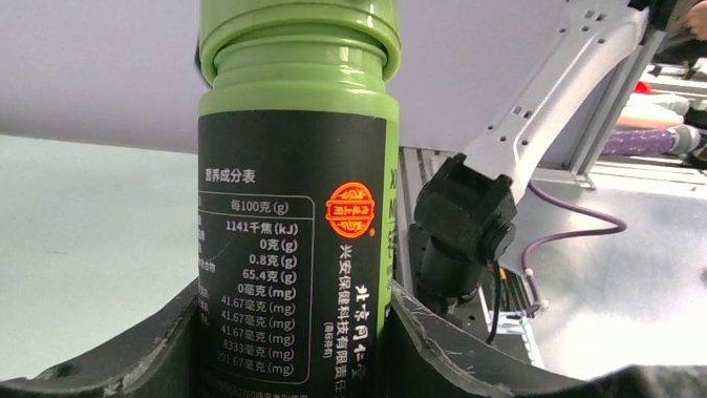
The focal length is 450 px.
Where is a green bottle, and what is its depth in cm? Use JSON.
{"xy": [299, 38], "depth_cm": 9.3}
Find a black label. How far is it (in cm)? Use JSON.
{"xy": [293, 264], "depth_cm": 9.6}
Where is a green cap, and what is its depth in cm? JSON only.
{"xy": [250, 4], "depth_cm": 9.3}
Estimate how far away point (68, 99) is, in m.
0.757
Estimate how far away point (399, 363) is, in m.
0.107
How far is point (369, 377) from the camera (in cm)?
10.7
